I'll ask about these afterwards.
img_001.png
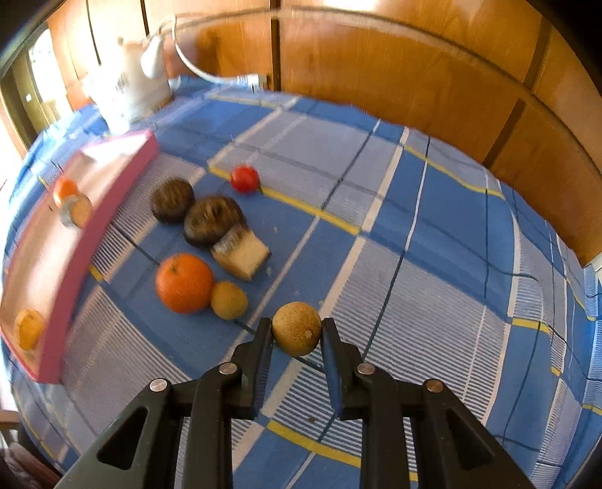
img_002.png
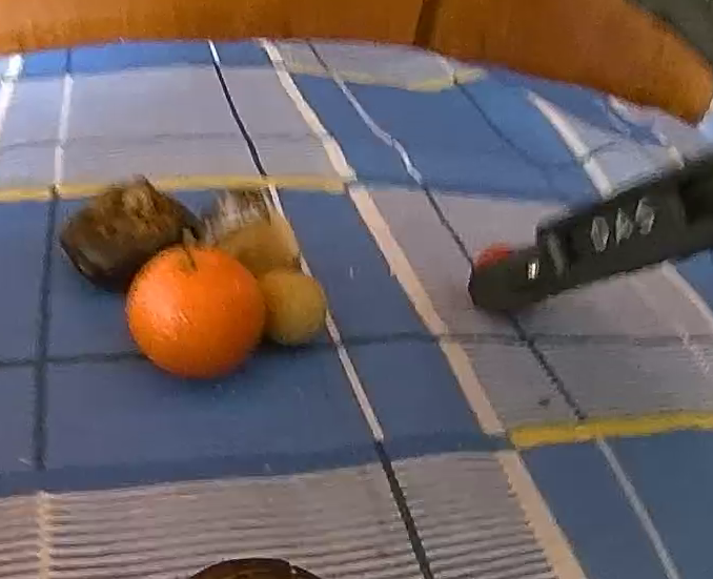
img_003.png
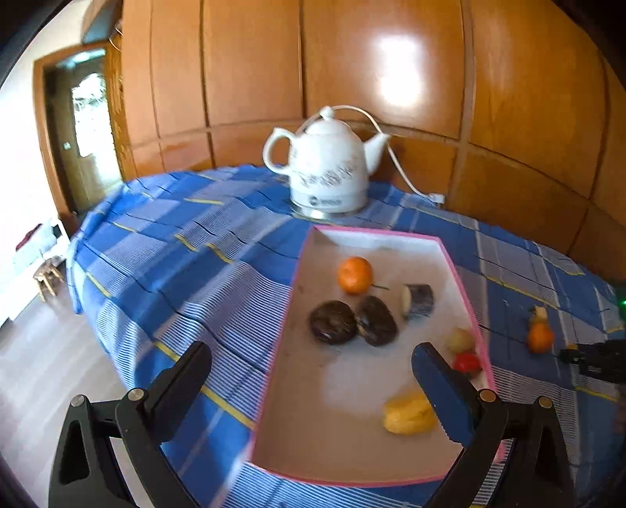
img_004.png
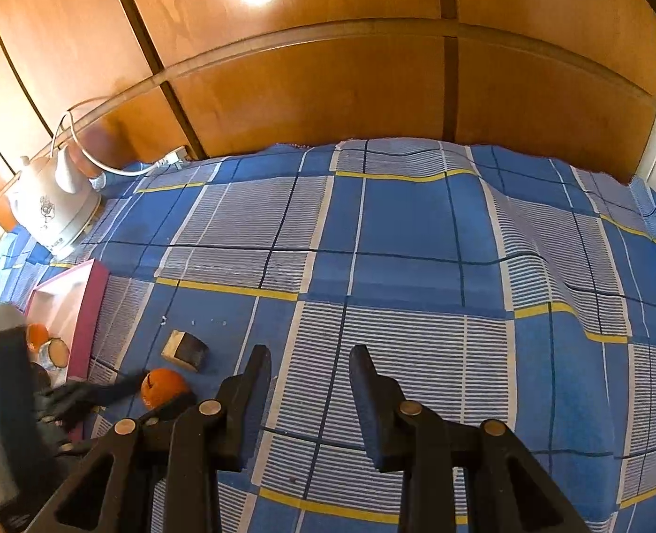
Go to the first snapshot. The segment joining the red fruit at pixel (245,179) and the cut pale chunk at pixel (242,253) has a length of 8.2 cm.
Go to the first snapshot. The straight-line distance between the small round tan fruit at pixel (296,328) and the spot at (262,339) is 1.9 cm.
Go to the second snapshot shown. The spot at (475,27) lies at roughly 54.6 cm from the camera.
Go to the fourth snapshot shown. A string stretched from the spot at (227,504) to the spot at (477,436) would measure 18.0 cm.
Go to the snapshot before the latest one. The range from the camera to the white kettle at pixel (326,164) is 36.6 cm.
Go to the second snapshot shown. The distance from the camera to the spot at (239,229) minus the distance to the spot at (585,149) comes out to -18.8 cm.
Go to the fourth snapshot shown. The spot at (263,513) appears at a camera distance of 13.8 cm.
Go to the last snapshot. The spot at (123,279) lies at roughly 28.4 cm from the camera.
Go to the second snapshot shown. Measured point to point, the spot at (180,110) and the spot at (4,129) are 9.5 cm apart.
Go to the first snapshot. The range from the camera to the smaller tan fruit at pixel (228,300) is 13.7 cm.
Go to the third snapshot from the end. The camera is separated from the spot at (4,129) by 30.1 cm.
